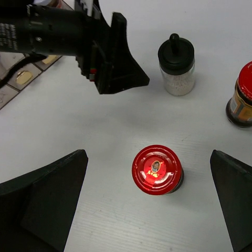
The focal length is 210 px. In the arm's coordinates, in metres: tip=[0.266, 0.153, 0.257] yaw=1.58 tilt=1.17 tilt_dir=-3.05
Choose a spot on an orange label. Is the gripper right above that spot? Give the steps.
Orange label: at (246, 111)
Spot straight below the gripper: (167, 170)
Offset right in the image ≈ 0.120 m
Offset up in the image ≈ 0.092 m
Image right, in the arm's axes = (cos(yaw), sin(yaw)) = (cos(1.58), sin(1.58)) = (-0.009, 1.000)
Image up, in the arm's axes = (-sin(yaw), cos(yaw)) = (-1.000, -0.009)
Move = offset right × image right + offset up × image up = 0.120 × (-0.009, 1.000) + 0.092 × (-1.000, -0.009) = (-0.093, 0.119) m
New position = tip + move = (0.266, 0.153) + (-0.093, 0.119) = (0.173, 0.272) m
Distance to move = √((-0.093)² + 0.119²) = 0.151 m
Lined up (within 0.02 m)? 0.151 ≥ 0.02, so no
